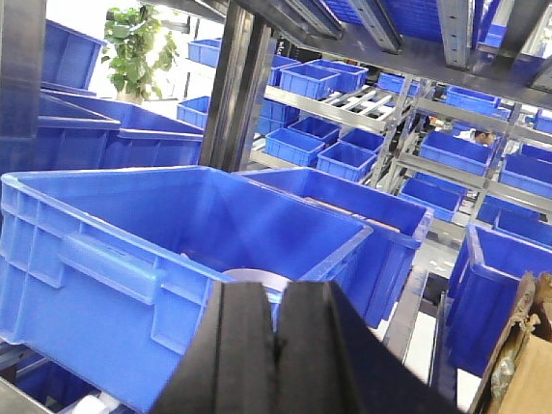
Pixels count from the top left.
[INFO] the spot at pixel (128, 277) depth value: 0.41 m
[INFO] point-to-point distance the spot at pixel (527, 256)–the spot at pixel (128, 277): 0.96 m
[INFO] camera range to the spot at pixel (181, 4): 1.13 m
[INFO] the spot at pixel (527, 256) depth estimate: 1.08 m
